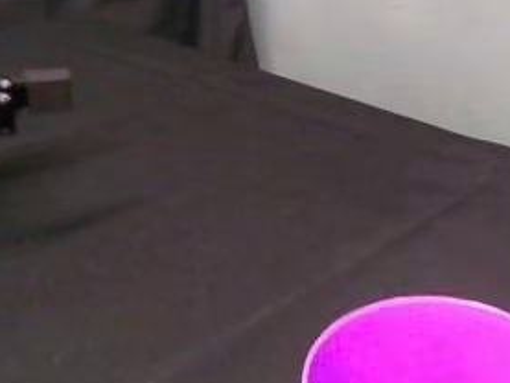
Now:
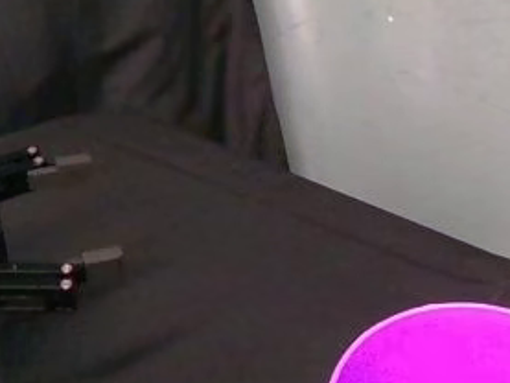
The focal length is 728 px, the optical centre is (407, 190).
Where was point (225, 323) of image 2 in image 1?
[188, 192]
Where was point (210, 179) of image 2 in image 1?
[179, 74]
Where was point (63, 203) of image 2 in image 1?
hidden
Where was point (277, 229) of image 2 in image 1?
[248, 116]
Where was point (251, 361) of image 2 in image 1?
[214, 225]
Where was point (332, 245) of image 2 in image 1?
[308, 130]
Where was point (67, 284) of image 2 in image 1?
[4, 98]
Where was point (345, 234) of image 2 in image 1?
[322, 121]
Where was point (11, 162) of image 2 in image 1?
out of view
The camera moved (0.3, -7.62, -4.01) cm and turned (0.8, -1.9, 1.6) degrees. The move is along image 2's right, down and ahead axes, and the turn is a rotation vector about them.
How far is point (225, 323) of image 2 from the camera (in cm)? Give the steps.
Match in image 1: (188, 192)
Lens distortion: small
With the camera's turn undone = (188, 192) rotated by (-0.8, 1.9, -1.6) degrees = (214, 208)
Disparity in y = 208 - 323 = -115 px
Pixels from centre = 208 - 190 = 18 px
Depth = (focal length * move down - pixels from centre * move ahead) / disparity = (728 * (-7.62) - 18 * (-4.01)) / (-115) = (-5547.36 - (-72.18)) / (-115) = -5475.18 / (-115) = 47.6 cm
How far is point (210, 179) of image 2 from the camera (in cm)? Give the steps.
Match in image 1: (179, 74)
Lens distortion: small
With the camera's turn undone = (179, 74) rotated by (-0.8, 1.9, -1.6) degrees = (203, 91)
Disparity in y = 91 - 179 = -88 px
Pixels from centre = 91 - 190 = -99 px
Depth = (focal length * move down - pixels from centre * move ahead) / disparity = (728 * (-7.62) - (-99) * (-4.01)) / (-88) = (-5547.36 - 396.99) / (-88) = -5944.35 / (-88) = 67.5 cm
